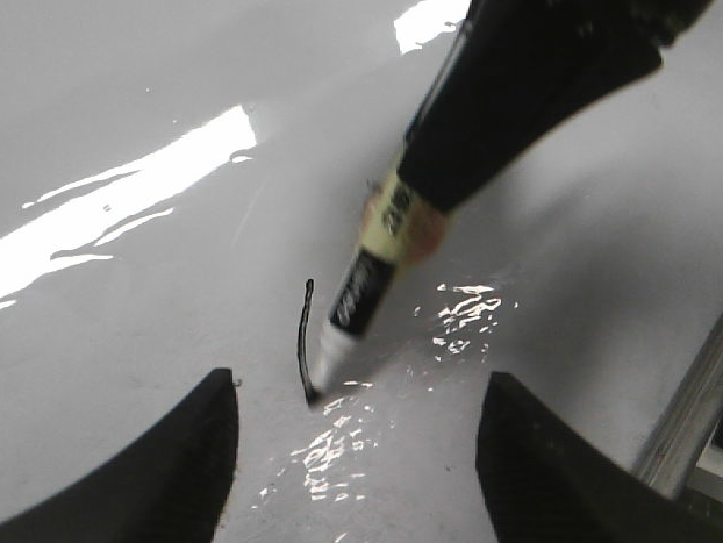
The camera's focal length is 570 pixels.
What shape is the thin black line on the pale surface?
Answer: It is a short, slightly curved line.
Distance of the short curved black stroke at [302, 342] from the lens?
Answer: In this image, the depth of the short curved black stroke at [302, 342] is roughly 200 millimetres.
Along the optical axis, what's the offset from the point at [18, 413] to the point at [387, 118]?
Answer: The additional distance from the camera to the point at [387, 118], beyond the point at [18, 413], is 84 millimetres.
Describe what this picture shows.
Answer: A dark gripper is seen close up over a shiny grey-white surface, with a blurry marker-like object angled down toward a dark line.
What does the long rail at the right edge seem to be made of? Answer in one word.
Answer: Metal
